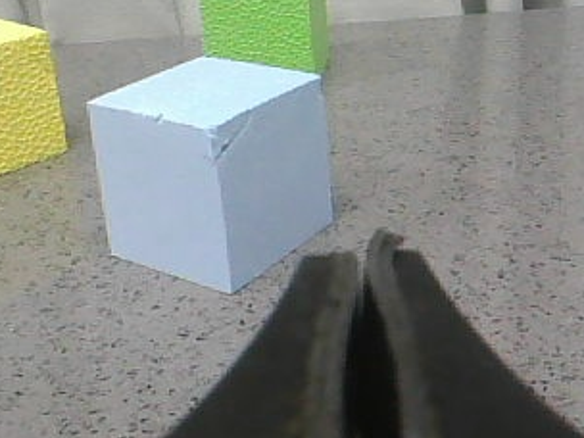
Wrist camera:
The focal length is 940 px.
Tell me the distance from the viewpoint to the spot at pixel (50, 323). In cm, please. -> It's 32.1 centimetres away.
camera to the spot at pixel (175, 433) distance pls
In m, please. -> 0.079 metres.
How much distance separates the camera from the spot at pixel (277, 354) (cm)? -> Roughly 9.4 centimetres.
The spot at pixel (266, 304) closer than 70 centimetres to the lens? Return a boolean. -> true
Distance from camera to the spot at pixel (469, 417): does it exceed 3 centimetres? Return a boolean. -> true
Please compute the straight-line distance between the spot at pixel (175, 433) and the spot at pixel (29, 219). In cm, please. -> Somewhere around 33.1 centimetres.
